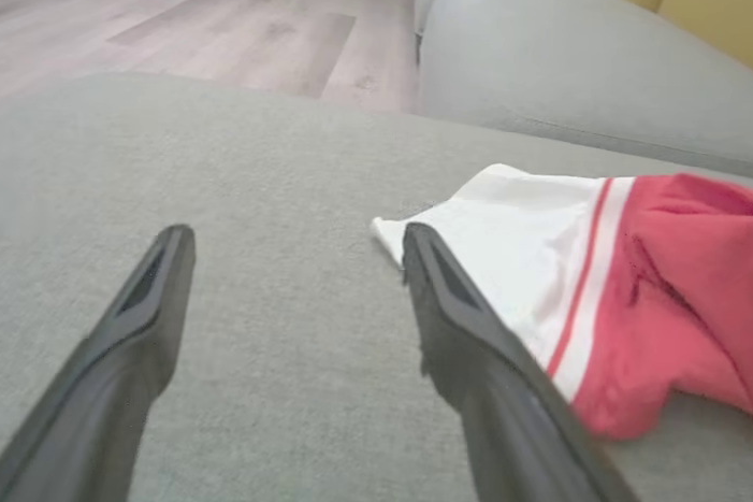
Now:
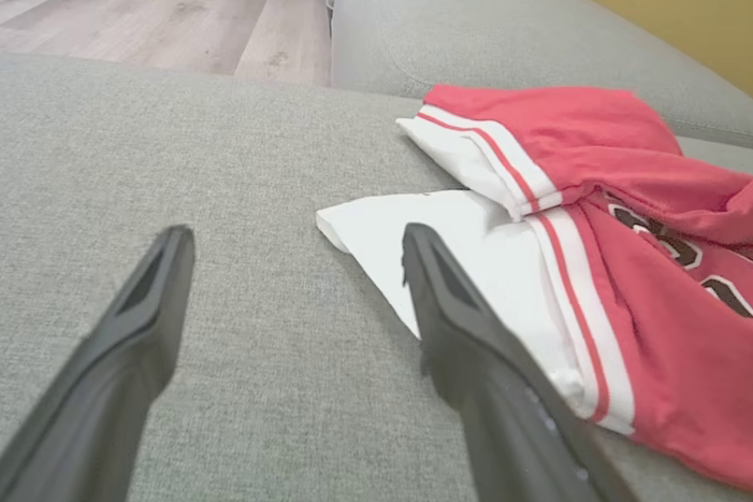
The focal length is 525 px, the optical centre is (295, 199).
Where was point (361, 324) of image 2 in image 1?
hidden
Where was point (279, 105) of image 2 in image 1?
[388, 134]
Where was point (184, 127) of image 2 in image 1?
[302, 149]
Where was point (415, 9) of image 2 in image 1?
[513, 42]
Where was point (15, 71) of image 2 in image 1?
[147, 88]
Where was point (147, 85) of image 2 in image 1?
[265, 107]
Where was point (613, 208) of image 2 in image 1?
moved
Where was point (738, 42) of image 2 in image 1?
out of view
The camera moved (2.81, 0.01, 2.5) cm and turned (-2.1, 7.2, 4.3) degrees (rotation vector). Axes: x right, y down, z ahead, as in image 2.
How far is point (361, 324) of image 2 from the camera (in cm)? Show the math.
Match in image 1: hidden, so can't triangulate
Depth ~ 21.8 cm
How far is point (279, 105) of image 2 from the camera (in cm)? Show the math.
Match in image 1: (388, 134)
Lens distortion: small
Without the rotation = (388, 134) rotated by (2.1, -7.2, -4.3) degrees = (316, 111)
Shift in x = 316 - 279 = 37 px
Pixels from centre = 316 - 295 = 21 px
Depth = (focal length * move right - pixels from centre * move ahead) / shift = (525 * 2.81 - 21 * 2.5) / 37 = (1475.25 - 52.5) / 37 = 1422.75 / 37 = 38.5 cm
